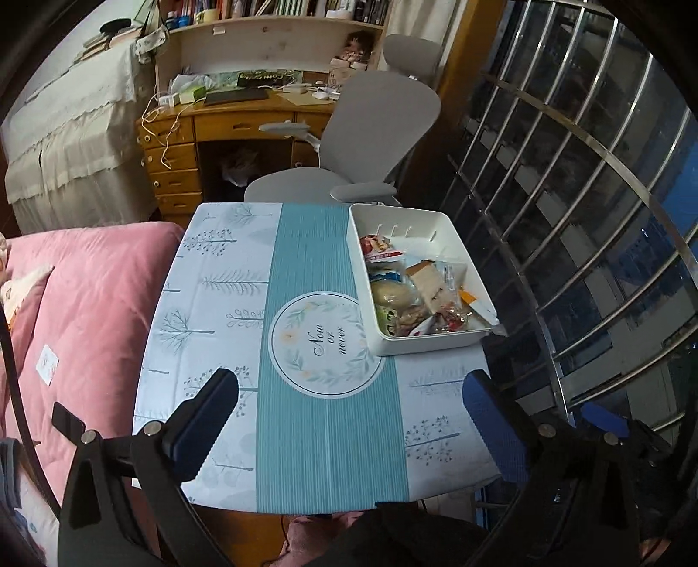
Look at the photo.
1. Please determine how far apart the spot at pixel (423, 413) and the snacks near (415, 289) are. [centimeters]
22.4 cm
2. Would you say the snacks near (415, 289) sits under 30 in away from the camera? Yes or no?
yes
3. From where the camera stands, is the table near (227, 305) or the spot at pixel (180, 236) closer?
the table near (227, 305)
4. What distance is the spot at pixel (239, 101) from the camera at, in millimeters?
951 mm
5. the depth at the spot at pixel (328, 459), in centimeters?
35.1 cm
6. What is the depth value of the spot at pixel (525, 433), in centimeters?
6.6 cm
